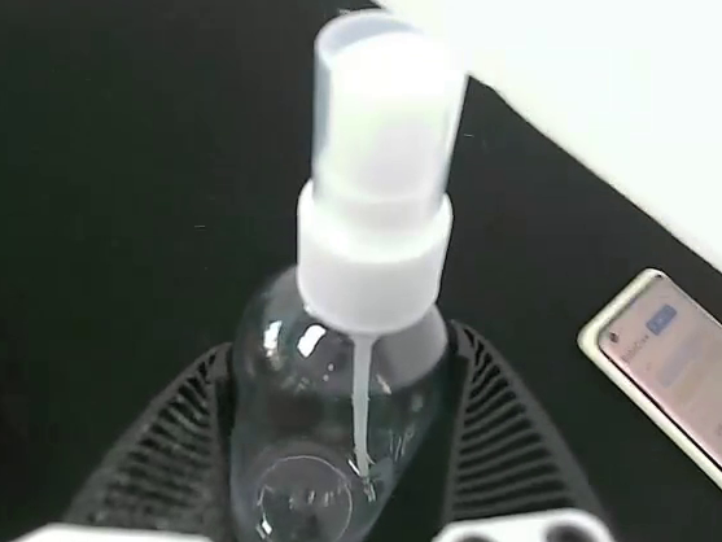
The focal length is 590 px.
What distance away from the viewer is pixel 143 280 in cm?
22.8

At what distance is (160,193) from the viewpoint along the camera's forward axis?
9.99 inches

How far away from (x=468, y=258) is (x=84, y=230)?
0.547ft

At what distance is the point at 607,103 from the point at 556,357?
18.0 cm

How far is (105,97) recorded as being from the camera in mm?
280

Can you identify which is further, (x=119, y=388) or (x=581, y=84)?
(x=581, y=84)

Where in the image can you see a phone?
(699, 394)

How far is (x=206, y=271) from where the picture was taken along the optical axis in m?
0.237

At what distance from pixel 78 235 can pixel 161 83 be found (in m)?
0.099

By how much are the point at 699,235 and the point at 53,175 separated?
0.344 meters

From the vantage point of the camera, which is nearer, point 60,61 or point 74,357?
point 74,357

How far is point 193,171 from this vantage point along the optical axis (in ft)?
0.870

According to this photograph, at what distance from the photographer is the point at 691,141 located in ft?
1.105

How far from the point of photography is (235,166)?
272 mm

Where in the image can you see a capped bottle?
[310,473]

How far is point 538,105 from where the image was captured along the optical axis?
378 millimetres

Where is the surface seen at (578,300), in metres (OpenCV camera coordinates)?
(0.106, 0.014, 0.284)

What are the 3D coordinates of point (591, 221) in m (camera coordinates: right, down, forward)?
(0.127, -0.028, 0.323)
